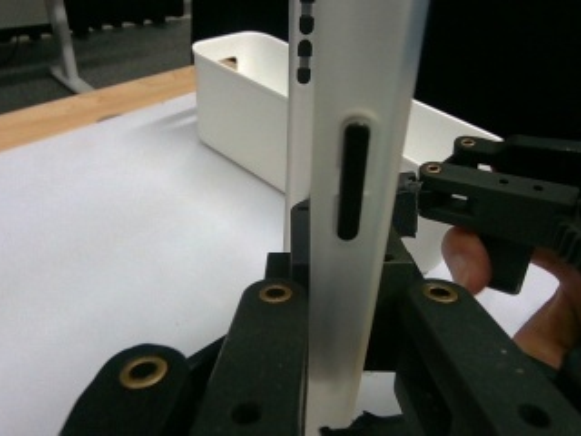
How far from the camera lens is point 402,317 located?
3.00 inches

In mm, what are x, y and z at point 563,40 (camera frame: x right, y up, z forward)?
(433, 281, 611)

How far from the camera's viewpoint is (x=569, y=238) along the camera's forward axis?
0.382ft

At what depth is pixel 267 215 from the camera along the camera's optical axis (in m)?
0.34

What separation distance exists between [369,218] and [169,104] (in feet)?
1.44

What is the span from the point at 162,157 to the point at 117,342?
19.6cm

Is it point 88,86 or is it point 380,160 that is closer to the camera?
point 380,160

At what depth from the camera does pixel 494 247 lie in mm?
139

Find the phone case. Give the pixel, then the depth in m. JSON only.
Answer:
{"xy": [347, 171], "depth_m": 0.057}

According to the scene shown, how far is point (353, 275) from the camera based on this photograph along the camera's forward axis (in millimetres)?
67

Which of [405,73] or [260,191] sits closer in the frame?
[405,73]

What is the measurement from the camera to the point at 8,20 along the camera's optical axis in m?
1.44

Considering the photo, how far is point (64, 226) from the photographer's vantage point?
0.30m

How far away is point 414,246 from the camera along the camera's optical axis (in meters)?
0.30

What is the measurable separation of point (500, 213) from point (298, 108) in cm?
7.7

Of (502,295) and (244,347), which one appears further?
(502,295)

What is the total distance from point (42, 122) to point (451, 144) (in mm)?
415

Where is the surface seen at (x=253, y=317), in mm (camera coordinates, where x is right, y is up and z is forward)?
(-6, -17, 67)
